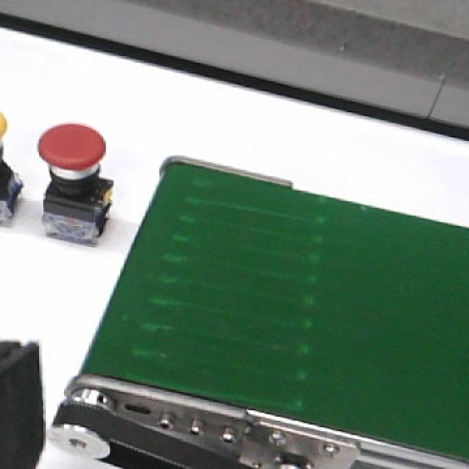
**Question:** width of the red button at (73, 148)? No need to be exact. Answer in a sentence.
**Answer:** The physical width of the red button at (73, 148) comes out to 0.04 m.

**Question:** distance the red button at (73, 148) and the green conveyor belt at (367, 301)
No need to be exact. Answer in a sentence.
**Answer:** Taking depth into account, the red button at (73, 148) and the green conveyor belt at (367, 301) are 0.19 m apart.

